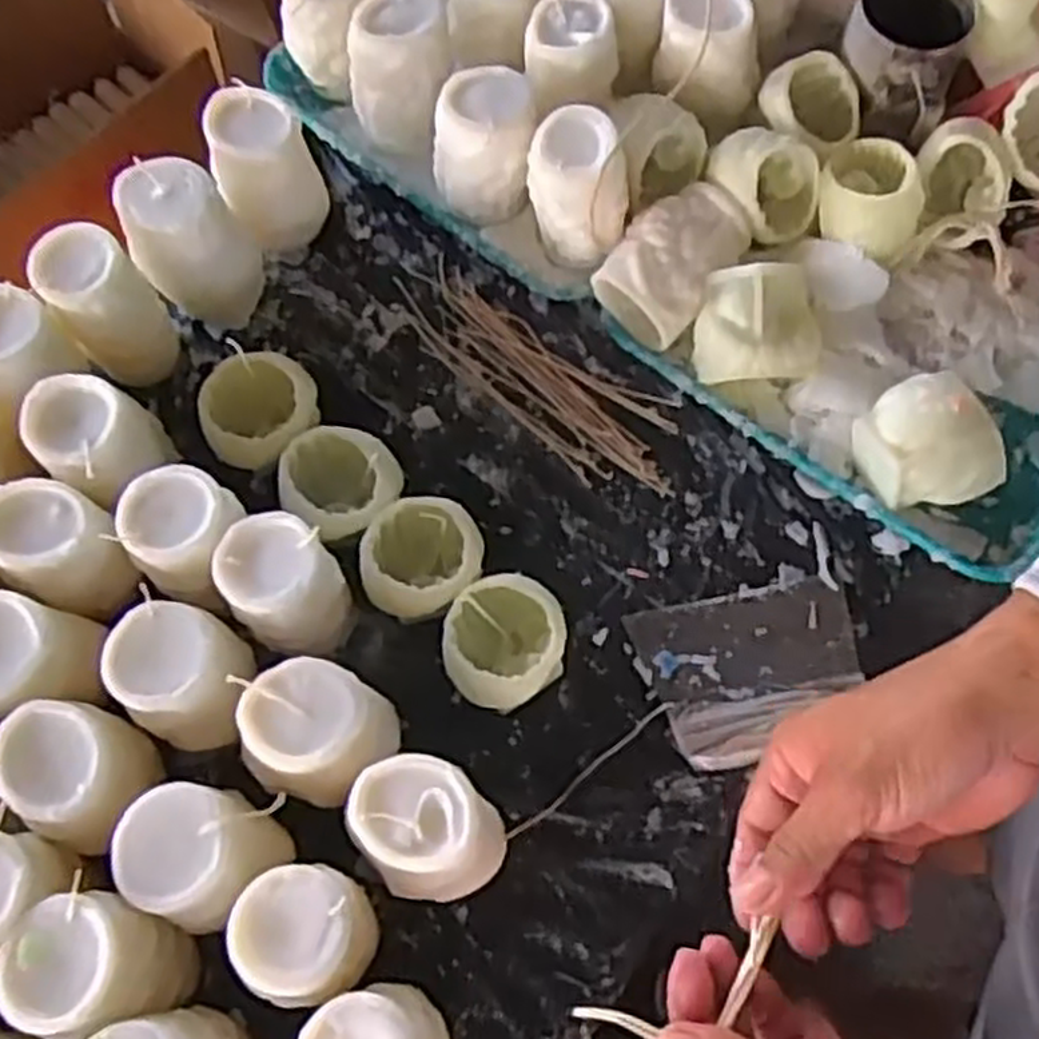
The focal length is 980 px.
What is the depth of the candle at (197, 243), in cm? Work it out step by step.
Edge pixels: (134, 162), (245, 326)
Actual size ≈ 13.8 cm
Apparent size = √((245 - 134)² + (326 - 162)²) = 198 px
Distance from the camera = focal length · actual size / apparent size = 980 · 13.8 / 198 = 68.3 cm
